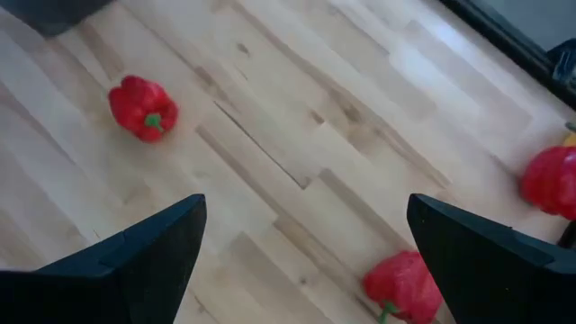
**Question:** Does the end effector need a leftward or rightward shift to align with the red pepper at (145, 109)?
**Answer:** Left.

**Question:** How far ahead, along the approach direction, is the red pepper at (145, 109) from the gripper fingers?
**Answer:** Approximately 8.9 inches.

